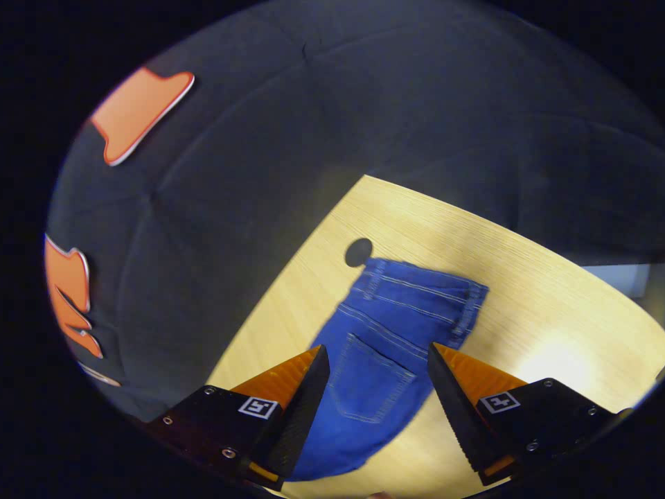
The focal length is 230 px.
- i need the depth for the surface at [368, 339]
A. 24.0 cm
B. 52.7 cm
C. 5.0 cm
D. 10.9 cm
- A
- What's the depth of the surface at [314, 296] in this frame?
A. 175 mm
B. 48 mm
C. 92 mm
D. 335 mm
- D
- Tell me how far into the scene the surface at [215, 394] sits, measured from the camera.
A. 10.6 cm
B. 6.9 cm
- B
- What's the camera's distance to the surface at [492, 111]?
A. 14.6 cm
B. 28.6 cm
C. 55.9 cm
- B
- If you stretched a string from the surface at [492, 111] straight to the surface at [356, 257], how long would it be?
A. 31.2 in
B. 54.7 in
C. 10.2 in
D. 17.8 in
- D
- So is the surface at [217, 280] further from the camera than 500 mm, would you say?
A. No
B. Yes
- A
